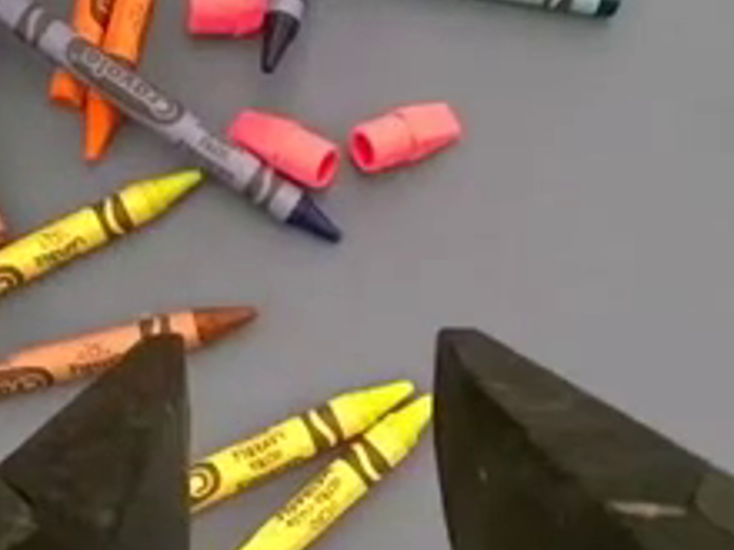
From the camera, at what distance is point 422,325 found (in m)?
0.23

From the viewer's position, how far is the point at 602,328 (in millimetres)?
239

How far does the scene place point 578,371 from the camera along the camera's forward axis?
9.31 inches

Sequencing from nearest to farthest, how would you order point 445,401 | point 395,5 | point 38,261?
point 445,401
point 38,261
point 395,5

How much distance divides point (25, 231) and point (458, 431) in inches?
6.21

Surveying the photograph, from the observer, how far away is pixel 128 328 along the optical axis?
0.22 meters

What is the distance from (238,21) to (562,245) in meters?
0.09

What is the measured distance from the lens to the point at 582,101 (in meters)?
0.25

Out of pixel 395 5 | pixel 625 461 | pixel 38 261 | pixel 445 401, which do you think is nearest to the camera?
pixel 625 461

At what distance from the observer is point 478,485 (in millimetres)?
93

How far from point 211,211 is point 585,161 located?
0.273ft

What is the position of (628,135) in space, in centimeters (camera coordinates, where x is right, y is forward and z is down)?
(5.7, 25.2, -3.2)

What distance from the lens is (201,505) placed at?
0.707ft

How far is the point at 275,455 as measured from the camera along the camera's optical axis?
8.60 inches

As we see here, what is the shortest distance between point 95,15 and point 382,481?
0.12m

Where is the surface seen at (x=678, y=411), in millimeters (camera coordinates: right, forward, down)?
(62, 237, 28)

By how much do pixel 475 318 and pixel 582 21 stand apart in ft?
0.25

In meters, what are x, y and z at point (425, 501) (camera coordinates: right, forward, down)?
(0.011, 0.225, 0.045)

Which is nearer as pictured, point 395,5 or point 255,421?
point 255,421

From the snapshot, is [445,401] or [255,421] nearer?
[445,401]

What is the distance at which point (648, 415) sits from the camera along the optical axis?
0.773 ft

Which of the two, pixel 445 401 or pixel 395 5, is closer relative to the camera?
pixel 445 401

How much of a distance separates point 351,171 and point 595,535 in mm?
175
